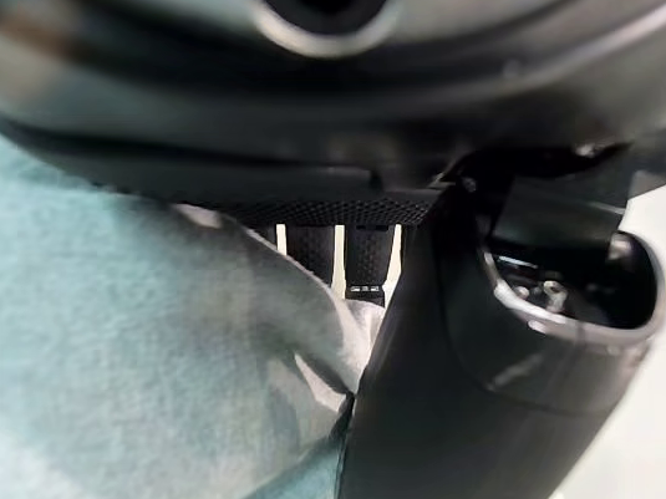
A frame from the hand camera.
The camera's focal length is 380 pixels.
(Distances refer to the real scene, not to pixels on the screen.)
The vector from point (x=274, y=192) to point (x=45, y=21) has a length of 1.4in.
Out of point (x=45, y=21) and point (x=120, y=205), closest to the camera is point (x=45, y=21).
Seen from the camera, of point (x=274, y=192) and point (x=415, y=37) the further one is point (x=274, y=192).
